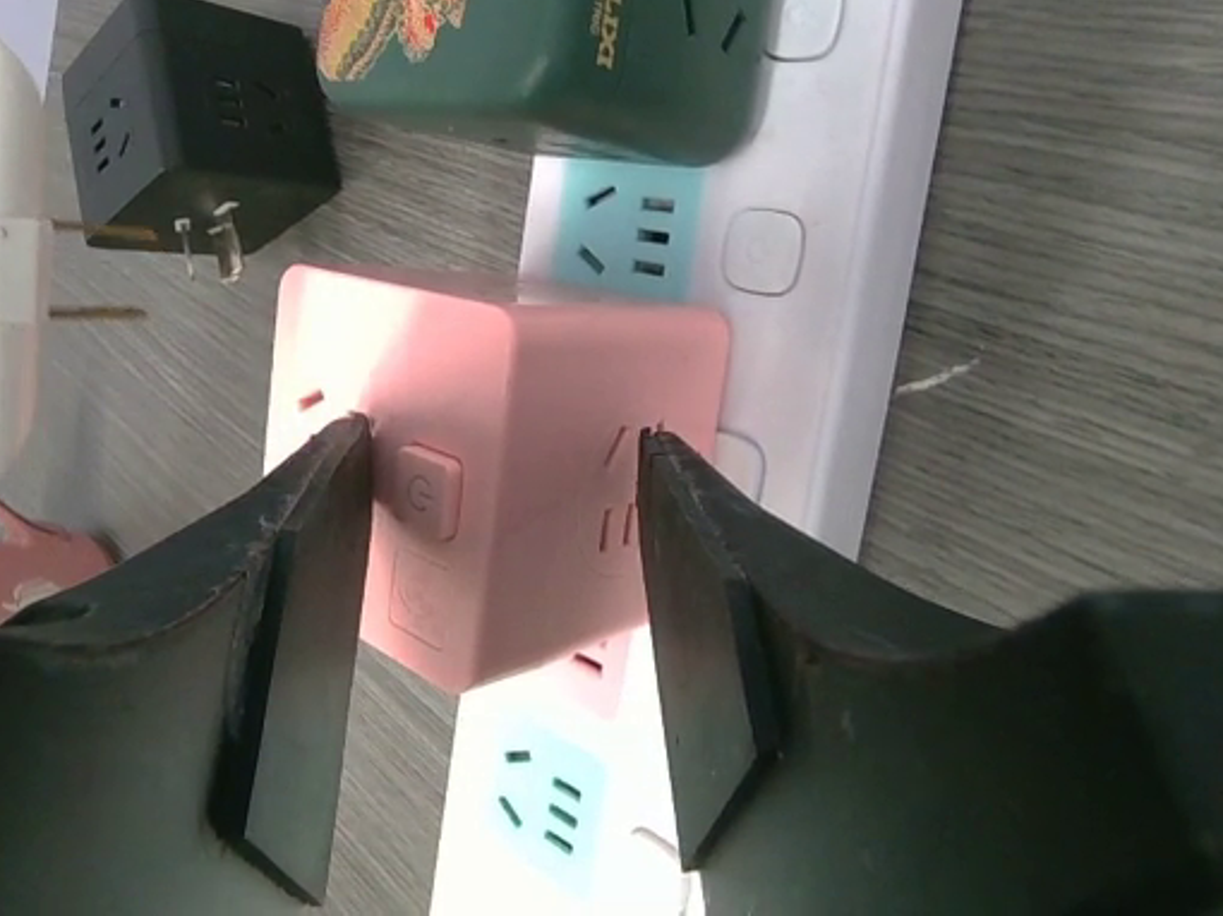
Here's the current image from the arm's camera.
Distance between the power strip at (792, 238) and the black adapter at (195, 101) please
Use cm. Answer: About 18.0 centimeters
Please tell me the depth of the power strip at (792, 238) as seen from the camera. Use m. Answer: About 0.166 meters
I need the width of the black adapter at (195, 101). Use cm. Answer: About 8.5 centimeters
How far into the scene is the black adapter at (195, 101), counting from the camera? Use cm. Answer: About 26.6 centimeters
